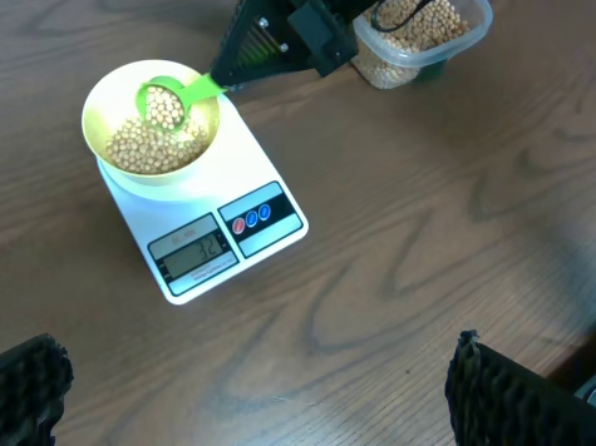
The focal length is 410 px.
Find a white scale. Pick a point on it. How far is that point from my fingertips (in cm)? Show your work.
Where the fingertips would meet: at (259, 364), depth ≈ 9.5 cm
White scale: at (211, 224), depth ≈ 38.3 cm
Ahead = object depth - fingertip depth = 38.3 - 9.5 = 28.8 cm
Right of the fingertips ≈ -4.7 cm
Down from the fingertips ≈ -3.0 cm
Total distance = √(ahead² + right² + down²) = √(28.8² + (-4.7)² + (-3.0)²) = 29.3 cm
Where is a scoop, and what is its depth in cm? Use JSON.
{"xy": [202, 89], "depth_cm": 36.0}
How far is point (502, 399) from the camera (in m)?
0.08
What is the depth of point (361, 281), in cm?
39.8
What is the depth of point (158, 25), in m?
0.49
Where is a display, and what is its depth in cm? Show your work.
Location: (202, 251)
Edges: (167, 269), (217, 242)
Size in pixels = √((217 - 167)² + (269 - 242)²) = 57 px
True size ≈ 5.2 cm
Depth = focal length × true size / size in pixels = 410 × 5.2 / 57 = 37.4 cm
